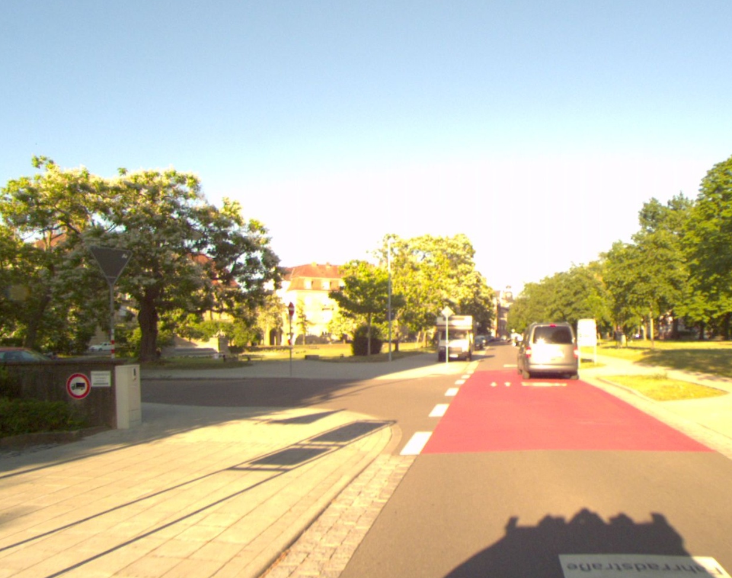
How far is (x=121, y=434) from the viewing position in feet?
29.5

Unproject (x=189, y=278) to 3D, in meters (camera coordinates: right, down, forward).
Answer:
(-7.07, -0.33, 23.92)

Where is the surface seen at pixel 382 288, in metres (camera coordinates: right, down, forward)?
(1.16, 0.08, 32.57)

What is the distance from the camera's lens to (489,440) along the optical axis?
7.88 meters

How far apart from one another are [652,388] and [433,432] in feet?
27.2

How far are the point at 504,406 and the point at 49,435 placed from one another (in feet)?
26.4

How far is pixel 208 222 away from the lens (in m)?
29.2

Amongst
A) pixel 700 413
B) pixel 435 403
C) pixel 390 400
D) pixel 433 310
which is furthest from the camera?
pixel 433 310

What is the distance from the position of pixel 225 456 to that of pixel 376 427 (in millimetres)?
2849

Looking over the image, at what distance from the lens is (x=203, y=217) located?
2784 centimetres

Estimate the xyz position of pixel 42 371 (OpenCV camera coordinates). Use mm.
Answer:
(-5038, 1366, 9377)

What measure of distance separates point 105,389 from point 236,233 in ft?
65.8

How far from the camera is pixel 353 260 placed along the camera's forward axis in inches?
1798

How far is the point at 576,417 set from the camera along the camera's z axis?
9582 millimetres

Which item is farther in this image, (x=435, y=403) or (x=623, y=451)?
(x=435, y=403)

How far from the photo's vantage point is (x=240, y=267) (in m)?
32.4

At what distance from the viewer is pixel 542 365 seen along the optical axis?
15.2 meters

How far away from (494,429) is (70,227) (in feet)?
89.2

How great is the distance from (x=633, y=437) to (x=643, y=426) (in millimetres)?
1131

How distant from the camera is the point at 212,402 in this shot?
47.4 feet

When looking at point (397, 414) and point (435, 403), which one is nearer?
point (397, 414)

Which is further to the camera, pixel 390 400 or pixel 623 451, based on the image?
pixel 390 400

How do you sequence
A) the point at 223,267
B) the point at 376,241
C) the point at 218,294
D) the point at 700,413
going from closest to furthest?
the point at 700,413
the point at 223,267
the point at 218,294
the point at 376,241
